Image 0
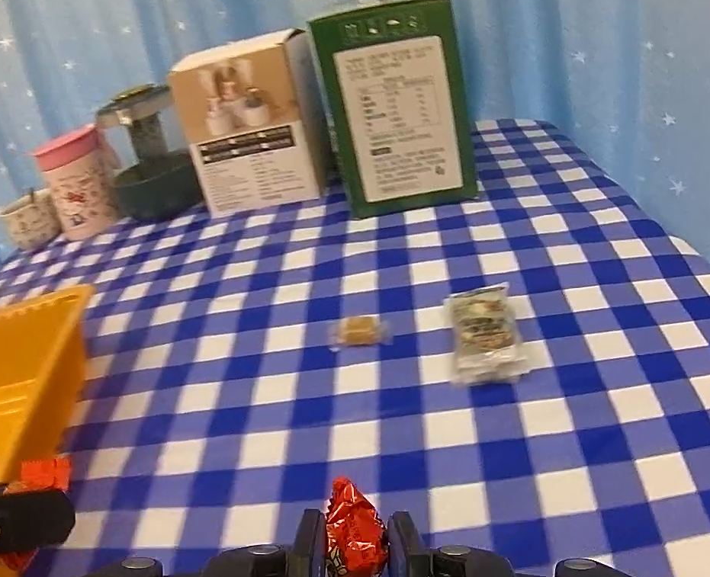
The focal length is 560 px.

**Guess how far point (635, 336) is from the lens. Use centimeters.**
Approx. 34.8 centimetres.

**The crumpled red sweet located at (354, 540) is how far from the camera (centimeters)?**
Approx. 12.2 centimetres.

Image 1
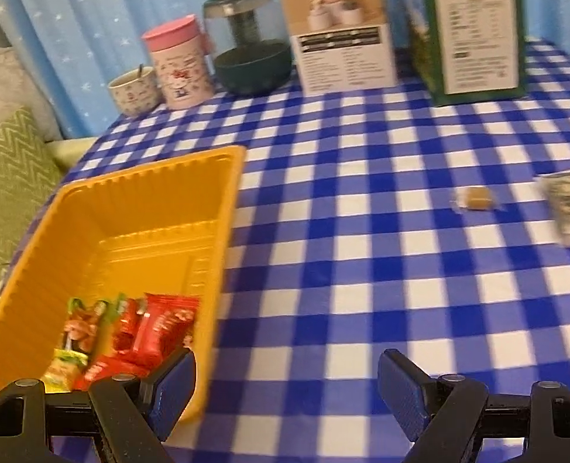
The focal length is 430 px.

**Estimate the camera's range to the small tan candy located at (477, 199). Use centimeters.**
Approx. 35.5 centimetres.

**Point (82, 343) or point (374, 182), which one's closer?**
Point (82, 343).

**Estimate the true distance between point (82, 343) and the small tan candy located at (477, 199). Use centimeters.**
Approx. 35.4 centimetres.

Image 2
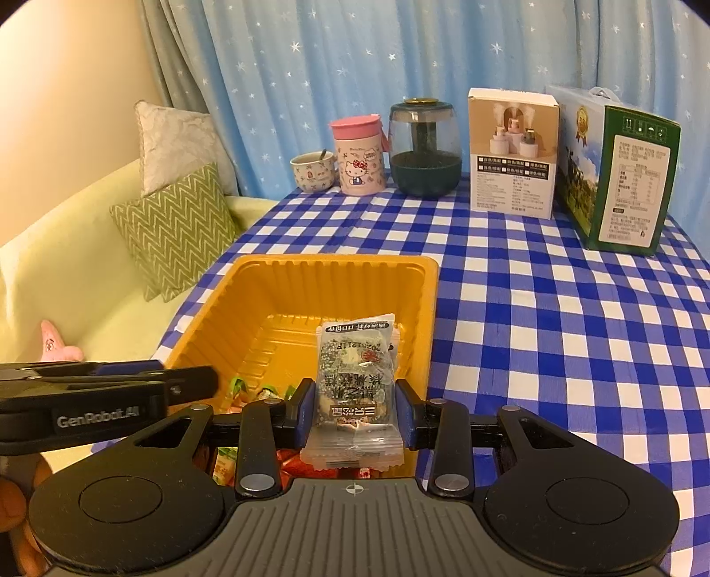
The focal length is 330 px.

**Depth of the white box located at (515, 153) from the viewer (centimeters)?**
Approx. 39.9 centimetres.

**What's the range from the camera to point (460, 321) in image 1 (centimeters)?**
Approx. 28.4 centimetres.

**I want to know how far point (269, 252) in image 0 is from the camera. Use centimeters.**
Approx. 53.5 centimetres.

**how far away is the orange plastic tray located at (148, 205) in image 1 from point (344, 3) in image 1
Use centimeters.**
Approx. 35.3 centimetres.

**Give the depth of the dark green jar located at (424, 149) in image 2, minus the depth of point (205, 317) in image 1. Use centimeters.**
24.0 centimetres.

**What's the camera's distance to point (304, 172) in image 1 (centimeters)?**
Approx. 45.6 centimetres.

